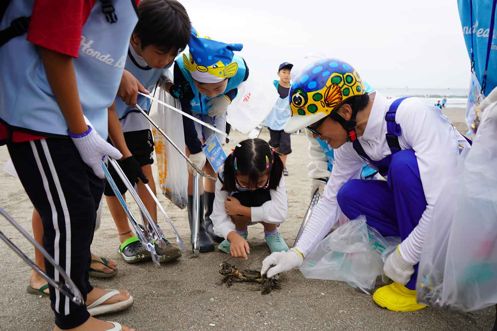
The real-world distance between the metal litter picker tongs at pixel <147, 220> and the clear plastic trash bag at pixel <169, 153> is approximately 0.54 m.
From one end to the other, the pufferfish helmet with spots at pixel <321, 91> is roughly 0.33 m.
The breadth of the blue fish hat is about 0.23 m.
